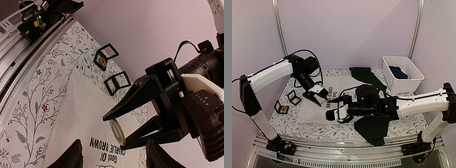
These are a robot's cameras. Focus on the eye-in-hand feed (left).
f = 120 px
depth separation the brooch at <117, 132> to the spot at <35, 83> (inches) ... 4.5
the spot at <129, 20> depth from viewpoint (inches) ... 19.2
depth of the spot at <46, 159> (inches) ... 8.0
est. distance the brooch at <117, 132> to the spot at <196, 143> (inches) ... 24.7
direct distance the spot at <131, 137>–the spot at <35, 83> (inches) ... 9.7
farther from viewpoint the spot at <196, 143> vs the spot at <131, 137> ... spot at <196, 143>
the spot at <64, 158> → the spot at <46, 159> length (inches) ... 8.7
measured depth of the spot at <64, 158> (inches) ... 2.4
